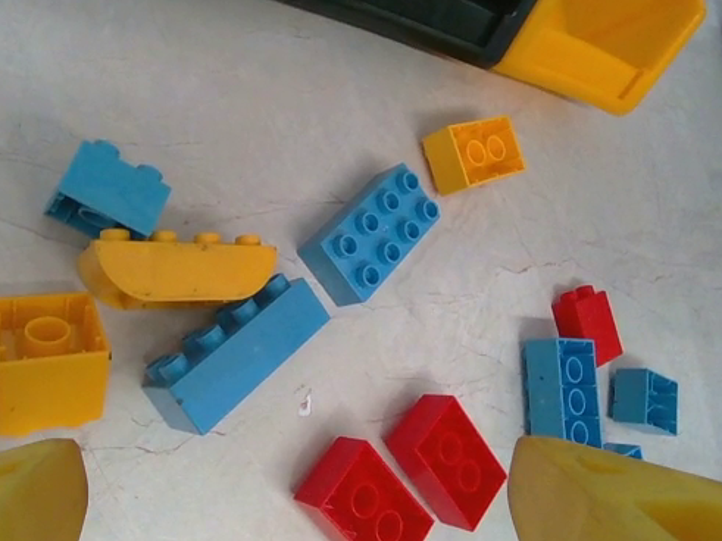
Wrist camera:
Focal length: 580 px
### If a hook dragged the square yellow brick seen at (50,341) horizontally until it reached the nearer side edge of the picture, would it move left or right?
left

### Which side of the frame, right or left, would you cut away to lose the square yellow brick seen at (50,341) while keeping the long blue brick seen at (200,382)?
left

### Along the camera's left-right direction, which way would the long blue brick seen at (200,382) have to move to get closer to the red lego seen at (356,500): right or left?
right

